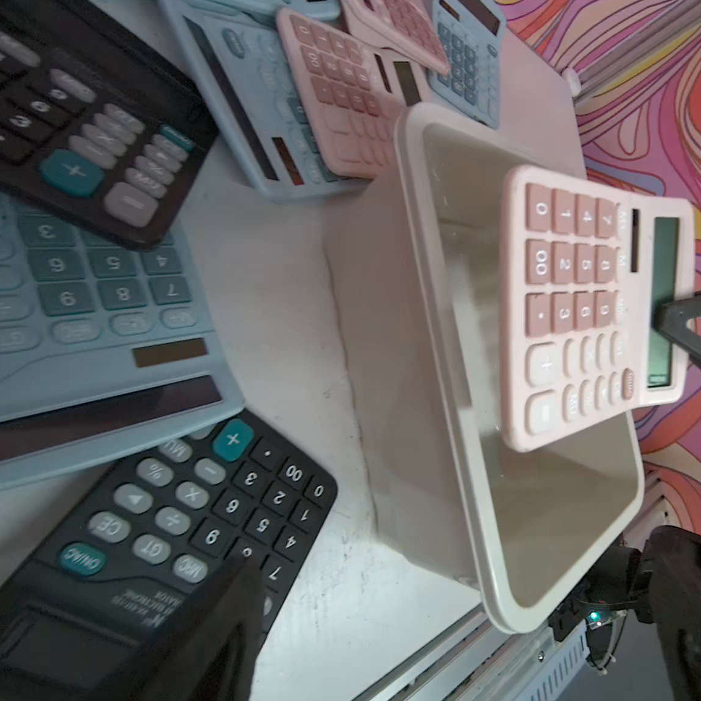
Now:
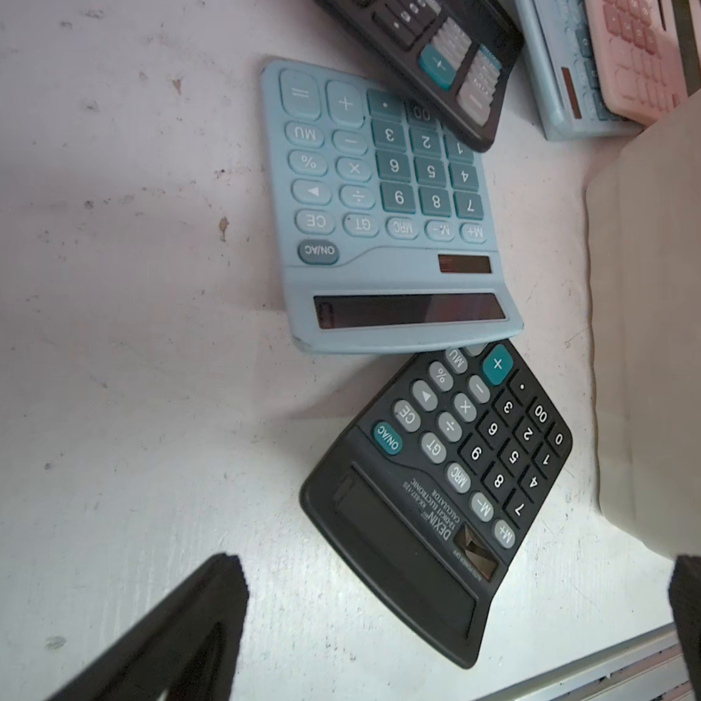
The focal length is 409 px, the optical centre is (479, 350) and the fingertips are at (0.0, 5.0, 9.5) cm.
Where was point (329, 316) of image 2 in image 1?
out of view
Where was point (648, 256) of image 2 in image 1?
[372, 312]
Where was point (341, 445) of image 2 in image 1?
[8, 589]
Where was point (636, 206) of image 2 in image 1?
[358, 267]
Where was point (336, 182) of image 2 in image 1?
out of view
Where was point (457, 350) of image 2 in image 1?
[175, 440]
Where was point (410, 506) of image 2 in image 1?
[125, 619]
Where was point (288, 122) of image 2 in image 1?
out of view
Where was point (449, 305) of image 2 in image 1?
[149, 401]
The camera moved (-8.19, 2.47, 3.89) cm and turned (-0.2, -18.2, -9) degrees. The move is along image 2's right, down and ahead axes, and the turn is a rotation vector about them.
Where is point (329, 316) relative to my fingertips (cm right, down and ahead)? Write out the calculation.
In image 1: out of view, so can't triangulate
Depth by eye ≈ 17.9 cm
Right of the camera = (x − centre x) × depth / focal length = (329 − 479) × 17.9 / 409 = -6.6 cm
Down from the camera = (y − centre y) × depth / focal length = (316 − 350) × 17.9 / 409 = -1.5 cm
Offset = (right, down, depth) − fingertips = (-6.6, -1.5, 17.9) − (0.0, 5.0, 9.5) = (-6.6, -6.5, 8.4) cm
Between the fingers? no
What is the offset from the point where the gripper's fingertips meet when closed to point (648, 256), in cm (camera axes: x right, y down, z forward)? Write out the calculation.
In image 1: (372, 312)
Lens distortion: small
Without the rotation = (372, 312) rotated by (0.2, 18.2, 9) degrees = (511, 306)
Shift in x = 511 − 648 = -137 px
Pixels from centre = 511 − 479 = 32 px
Depth = (focal length × move right − pixels from centre × move ahead) / shift = (409 × (-8.19) − 32 × 3.89) / (-137) = (-3349.71 − 124.48) / (-137) = -3474.19 / (-137) = 25.4 cm
Right of the camera ≈ 10.5 cm
Down from the camera ≈ -5.4 cm
Offset = (right, down, depth) − fingertips = (10.5, -5.4, 25.4) − (0.0, 5.0, 9.5) = (10.5, -10.4, 15.9) cm
Between the fingers? no
